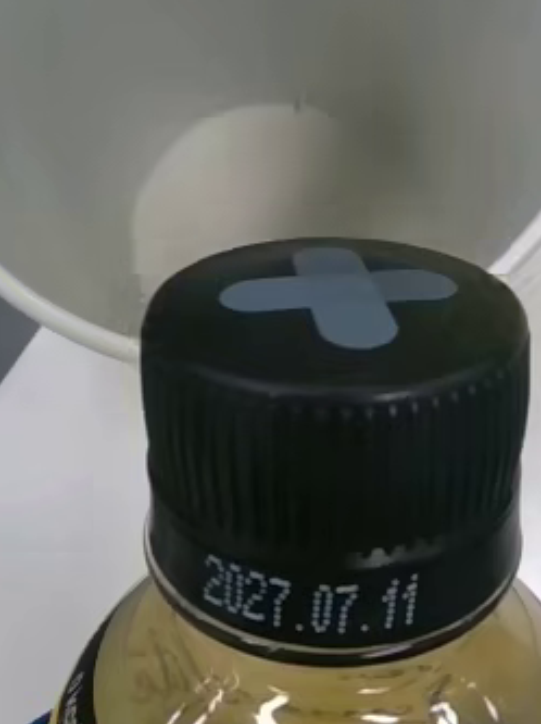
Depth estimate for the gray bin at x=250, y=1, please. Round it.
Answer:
16 inches
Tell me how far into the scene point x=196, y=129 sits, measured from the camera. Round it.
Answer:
18 inches
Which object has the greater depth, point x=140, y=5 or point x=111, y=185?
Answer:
Point x=111, y=185
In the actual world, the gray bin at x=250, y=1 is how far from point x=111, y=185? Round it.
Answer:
4 inches
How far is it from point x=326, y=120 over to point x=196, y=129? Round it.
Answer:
3 inches
